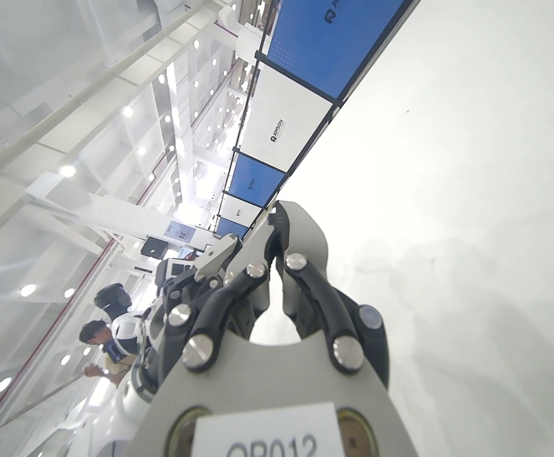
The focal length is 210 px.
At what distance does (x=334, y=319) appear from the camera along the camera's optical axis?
0.067 metres

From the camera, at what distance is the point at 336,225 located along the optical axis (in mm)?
270

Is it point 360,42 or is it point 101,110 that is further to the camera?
point 101,110

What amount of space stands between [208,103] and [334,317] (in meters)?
7.867

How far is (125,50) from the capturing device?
4194 mm

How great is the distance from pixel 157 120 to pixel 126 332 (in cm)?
558.6

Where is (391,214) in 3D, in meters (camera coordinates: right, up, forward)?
(0.107, 0.004, 0.185)

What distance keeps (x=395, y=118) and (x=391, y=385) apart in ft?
0.861

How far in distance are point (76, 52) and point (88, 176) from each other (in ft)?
7.605

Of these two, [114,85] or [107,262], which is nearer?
[114,85]

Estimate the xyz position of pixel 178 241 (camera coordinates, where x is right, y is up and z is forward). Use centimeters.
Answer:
(-240.3, -52.9, 463.8)

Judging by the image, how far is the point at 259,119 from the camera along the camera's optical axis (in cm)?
254.4

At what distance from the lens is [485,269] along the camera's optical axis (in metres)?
0.107

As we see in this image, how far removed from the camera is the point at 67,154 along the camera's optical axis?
143.43 inches

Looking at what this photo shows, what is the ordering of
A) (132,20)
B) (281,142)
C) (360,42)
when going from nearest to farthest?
(360,42) → (281,142) → (132,20)

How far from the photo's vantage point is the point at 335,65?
6.305 feet

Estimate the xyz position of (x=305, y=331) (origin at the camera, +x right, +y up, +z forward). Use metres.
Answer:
(0.011, -0.048, 0.083)

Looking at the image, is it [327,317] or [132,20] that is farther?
[132,20]

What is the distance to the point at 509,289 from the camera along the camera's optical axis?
0.313 ft

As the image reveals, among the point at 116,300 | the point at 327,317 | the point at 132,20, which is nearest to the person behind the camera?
the point at 327,317

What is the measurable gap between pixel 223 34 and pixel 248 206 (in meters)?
5.296

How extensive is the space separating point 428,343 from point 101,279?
6.955 m

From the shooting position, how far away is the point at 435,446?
9.7 centimetres
